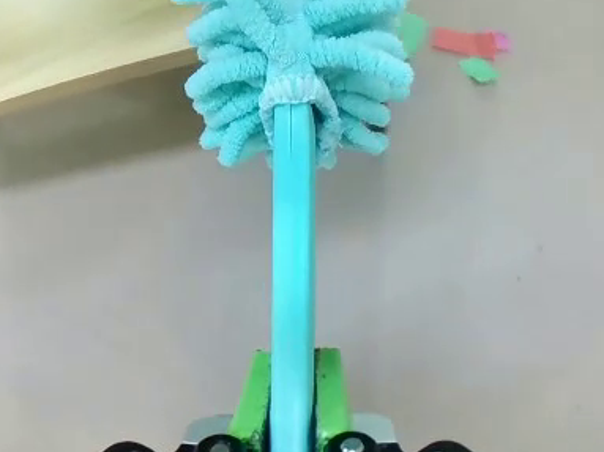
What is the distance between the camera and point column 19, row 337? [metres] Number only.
0.407
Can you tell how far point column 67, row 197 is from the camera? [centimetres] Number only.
42.1
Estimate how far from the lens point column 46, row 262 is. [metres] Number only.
0.414
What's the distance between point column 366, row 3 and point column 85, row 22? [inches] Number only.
7.2
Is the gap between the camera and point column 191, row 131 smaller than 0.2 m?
Nope.
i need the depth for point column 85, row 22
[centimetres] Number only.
26.0
